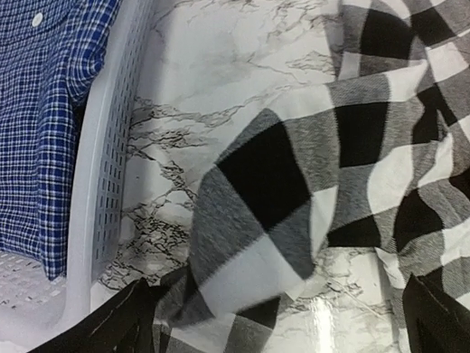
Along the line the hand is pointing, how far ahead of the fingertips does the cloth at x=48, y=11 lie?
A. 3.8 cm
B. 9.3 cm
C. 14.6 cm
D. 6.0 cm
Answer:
C. 14.6 cm
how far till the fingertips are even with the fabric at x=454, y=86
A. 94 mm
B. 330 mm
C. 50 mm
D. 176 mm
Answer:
D. 176 mm
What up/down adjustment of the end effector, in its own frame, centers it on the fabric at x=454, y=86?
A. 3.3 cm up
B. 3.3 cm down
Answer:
A. 3.3 cm up
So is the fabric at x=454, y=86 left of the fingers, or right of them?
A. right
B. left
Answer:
A. right
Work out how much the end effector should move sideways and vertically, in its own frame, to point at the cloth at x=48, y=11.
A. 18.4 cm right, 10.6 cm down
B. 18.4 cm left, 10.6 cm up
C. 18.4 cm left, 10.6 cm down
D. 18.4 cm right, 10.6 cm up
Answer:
B. 18.4 cm left, 10.6 cm up
